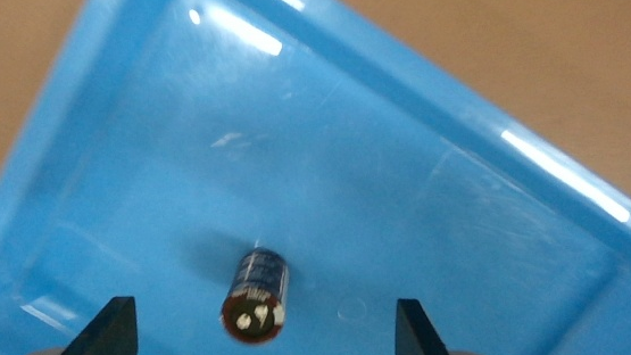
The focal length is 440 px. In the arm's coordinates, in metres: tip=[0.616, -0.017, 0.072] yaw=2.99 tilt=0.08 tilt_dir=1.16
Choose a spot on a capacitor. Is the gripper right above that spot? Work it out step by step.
Capacitor: pixel (257, 294)
Going straight down, the gripper lands at: (278, 243)
Offset right in the image ~ -0.007 m
Offset up in the image ~ -0.007 m
Image right, in the arm's axes = (cos(yaw), sin(yaw)) = (cos(2.99), sin(2.99)) = (-0.989, 0.151)
Image up, in the arm's axes = (-sin(yaw), cos(yaw)) = (-0.151, -0.989)
Move = offset right * image right + offset up * image up = -0.007 * (-0.989, 0.151) + (-0.007) * (-0.151, -0.989) = (0.008, 0.006) m
New position = tip + move = (0.616, -0.017) + (0.008, 0.006) = (0.624, -0.011) m
Length of the move = sqrt(0.008**2 + 0.006**2) = 0.010 m
Lined up (within 0.02 m)? 0.010 < 0.02, so yes
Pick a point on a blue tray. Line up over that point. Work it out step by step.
Blue tray: pixel (64, 164)
Going straight down, the gripper lands at: (278, 243)
Offset right in the image ~ -0.110 m
Offset up in the image ~ 0.048 m
Image right, in the arm's axes = (cos(yaw), sin(yaw)) = (cos(2.99), sin(2.99)) = (-0.989, 0.151)
Image up, in the arm's axes = (-sin(yaw), cos(yaw)) = (-0.151, -0.989)
Move = offset right * image right + offset up * image up = -0.110 * (-0.989, 0.151) + 0.048 * (-0.151, -0.989) = (0.102, -0.064) m
New position = tip + move = (0.616, -0.017) + (0.102, -0.064) = (0.718, -0.081) m
Length of the move = sqrt(0.102**2 + (-0.064)**2) = 0.120 m
Already lined up (within 0.02 m)? 0.120 >= 0.02, so no
